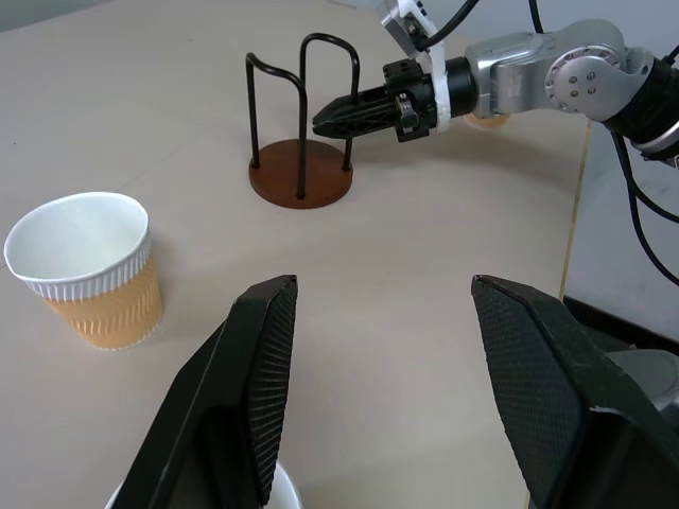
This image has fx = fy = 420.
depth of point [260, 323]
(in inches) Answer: 2.9 inches
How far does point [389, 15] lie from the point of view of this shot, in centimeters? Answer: 30.5 centimeters
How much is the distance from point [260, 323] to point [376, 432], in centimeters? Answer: 22.6 centimeters
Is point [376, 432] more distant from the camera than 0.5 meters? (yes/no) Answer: no
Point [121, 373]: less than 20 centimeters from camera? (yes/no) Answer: no
